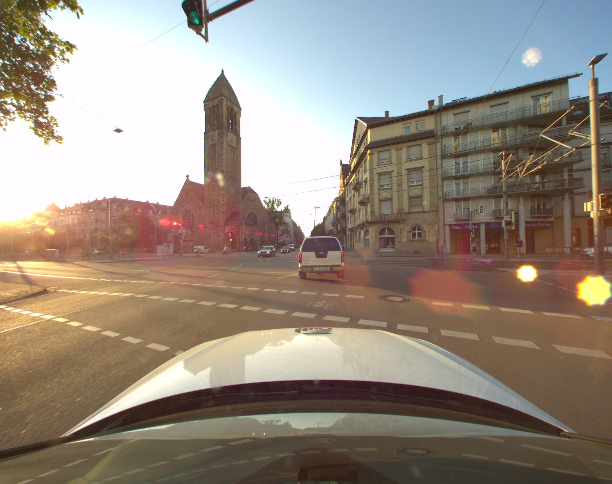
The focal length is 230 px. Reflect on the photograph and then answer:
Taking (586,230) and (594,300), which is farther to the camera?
(586,230)

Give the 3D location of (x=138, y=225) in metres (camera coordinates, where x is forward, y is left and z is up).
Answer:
(64.21, 48.22, 4.08)

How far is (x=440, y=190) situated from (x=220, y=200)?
50859mm

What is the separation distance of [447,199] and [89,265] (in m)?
39.6

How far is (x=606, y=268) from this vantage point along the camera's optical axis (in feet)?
37.3

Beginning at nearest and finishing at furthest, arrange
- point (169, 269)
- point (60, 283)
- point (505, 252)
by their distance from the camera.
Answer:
point (60, 283) → point (169, 269) → point (505, 252)

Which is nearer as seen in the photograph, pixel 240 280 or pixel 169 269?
pixel 240 280

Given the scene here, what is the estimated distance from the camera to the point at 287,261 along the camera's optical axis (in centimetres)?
2000

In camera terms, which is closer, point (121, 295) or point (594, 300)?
point (594, 300)

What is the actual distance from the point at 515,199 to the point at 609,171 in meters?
10.7

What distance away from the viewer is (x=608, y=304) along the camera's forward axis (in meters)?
5.37

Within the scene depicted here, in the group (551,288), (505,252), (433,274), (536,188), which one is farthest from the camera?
(505,252)

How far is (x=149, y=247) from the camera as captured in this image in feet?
235

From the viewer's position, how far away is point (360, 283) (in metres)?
8.47

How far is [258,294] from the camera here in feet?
23.4

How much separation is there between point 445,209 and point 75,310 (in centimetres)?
3366

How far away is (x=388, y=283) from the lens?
27.6 ft

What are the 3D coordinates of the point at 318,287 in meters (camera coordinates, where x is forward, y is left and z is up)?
(7.97, -0.29, -1.60)

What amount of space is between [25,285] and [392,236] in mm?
32925

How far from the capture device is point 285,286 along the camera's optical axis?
8193 millimetres

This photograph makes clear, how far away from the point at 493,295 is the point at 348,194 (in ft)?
164

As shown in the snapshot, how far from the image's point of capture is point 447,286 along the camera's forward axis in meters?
7.66

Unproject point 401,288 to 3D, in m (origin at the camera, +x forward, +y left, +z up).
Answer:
(7.35, -2.94, -1.53)
